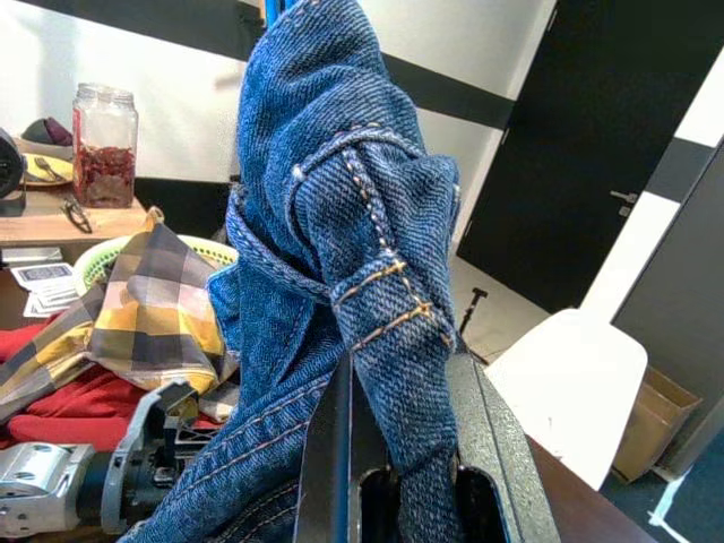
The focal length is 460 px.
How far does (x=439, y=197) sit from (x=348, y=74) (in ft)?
0.11

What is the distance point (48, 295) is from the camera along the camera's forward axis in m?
0.64

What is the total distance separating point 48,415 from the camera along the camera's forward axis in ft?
1.51

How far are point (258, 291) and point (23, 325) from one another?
1.946 ft

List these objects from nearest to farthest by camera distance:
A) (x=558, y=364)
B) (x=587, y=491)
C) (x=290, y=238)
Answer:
(x=290, y=238) < (x=587, y=491) < (x=558, y=364)

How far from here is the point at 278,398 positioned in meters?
0.12

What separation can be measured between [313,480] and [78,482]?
13.24 inches

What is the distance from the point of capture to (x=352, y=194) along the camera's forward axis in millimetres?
78

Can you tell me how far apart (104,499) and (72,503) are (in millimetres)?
21

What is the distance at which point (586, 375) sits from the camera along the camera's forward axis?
1111 millimetres

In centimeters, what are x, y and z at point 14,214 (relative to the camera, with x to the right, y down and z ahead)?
(-57.4, -8.4, 75.4)

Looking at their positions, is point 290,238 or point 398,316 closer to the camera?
point 398,316

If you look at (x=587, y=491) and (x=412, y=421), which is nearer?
(x=412, y=421)

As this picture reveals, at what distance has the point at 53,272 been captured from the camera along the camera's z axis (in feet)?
2.27

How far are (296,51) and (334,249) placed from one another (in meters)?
0.05

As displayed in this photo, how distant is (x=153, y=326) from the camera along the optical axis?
0.47 meters

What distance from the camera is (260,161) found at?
10.7 cm

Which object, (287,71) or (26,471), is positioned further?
(26,471)

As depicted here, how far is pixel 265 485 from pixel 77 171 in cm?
89.9

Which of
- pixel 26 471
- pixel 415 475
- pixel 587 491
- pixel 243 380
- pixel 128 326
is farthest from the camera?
pixel 587 491

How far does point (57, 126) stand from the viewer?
108.2cm

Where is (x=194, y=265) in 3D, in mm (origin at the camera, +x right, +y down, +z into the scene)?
(-178, 0, 487)

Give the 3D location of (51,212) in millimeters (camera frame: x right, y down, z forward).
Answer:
(-545, -94, 801)
